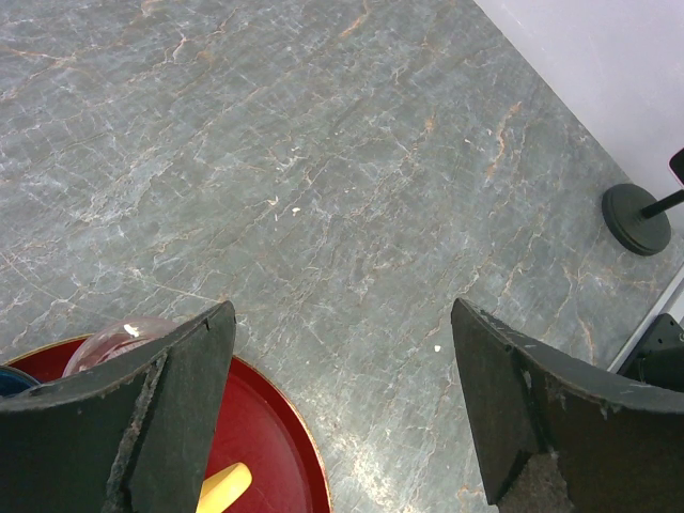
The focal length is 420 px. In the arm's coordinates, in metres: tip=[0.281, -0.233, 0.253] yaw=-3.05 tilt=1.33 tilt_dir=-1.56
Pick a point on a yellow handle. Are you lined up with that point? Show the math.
Yellow handle: pixel (227, 485)
Spot straight below the gripper: (266, 392)
Offset right in the image ~ -0.028 m
Offset up in the image ~ -0.063 m
Image right, in the arm's axes = (cos(yaw), sin(yaw)) = (cos(-3.05), sin(-3.05)) = (-0.996, -0.091)
Image up, in the arm's axes = (-sin(yaw), cos(yaw)) = (0.091, -0.996)
Move = offset right * image right + offset up * image up = -0.028 * (-0.996, -0.091) + (-0.063) * (0.091, -0.996) = (0.022, 0.065) m
Target = tip + move = (0.281, -0.233) + (0.022, 0.065) = (0.303, -0.168) m
Distance to move = sqrt(0.022**2 + 0.065**2) = 0.069 m
Lined up (within 0.02 m)? 0.069 >= 0.02, so no
